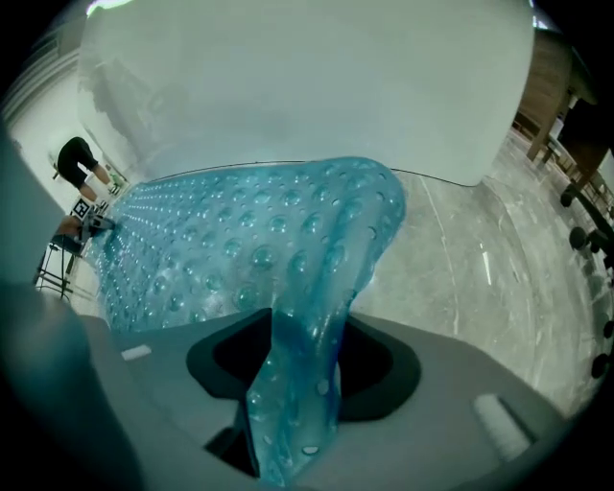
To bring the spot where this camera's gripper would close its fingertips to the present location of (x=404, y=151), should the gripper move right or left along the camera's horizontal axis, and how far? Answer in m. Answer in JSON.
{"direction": "right", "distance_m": 0.144}

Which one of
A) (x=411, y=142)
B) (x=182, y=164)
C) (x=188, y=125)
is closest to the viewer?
(x=411, y=142)

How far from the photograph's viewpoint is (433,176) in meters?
0.17

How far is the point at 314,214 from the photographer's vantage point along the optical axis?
14.8cm

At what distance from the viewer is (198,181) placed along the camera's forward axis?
0.24m

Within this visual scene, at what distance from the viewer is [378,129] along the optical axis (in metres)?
0.15

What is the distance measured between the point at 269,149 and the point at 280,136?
3.2 cm

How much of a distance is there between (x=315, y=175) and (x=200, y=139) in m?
0.26

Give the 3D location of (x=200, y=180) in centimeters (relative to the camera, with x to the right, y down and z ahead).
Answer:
(-20.3, -11.7, 23.9)

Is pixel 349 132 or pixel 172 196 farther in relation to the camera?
pixel 172 196

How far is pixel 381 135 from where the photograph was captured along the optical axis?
153 millimetres

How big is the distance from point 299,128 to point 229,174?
136 mm

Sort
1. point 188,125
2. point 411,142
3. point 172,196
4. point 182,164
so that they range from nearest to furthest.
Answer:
point 411,142
point 188,125
point 172,196
point 182,164

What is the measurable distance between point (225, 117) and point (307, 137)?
0.14 meters

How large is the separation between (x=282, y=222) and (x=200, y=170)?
30.6 centimetres

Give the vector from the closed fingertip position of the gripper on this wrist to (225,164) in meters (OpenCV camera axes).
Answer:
(-0.154, -0.211, 0.155)

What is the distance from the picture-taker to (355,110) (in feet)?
0.45

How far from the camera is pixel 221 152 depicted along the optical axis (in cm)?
24.1

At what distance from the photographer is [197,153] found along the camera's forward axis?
25.3 cm

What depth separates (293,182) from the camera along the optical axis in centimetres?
17.7

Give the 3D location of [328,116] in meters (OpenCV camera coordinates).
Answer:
(0.032, -0.160, 0.153)

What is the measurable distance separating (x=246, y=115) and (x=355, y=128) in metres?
0.16

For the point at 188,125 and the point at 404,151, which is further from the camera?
the point at 188,125

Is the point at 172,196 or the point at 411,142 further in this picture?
the point at 172,196

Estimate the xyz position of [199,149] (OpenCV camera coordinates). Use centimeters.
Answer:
(-22.3, -19.5, 24.1)

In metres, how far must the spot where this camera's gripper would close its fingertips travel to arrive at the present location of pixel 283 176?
0.17
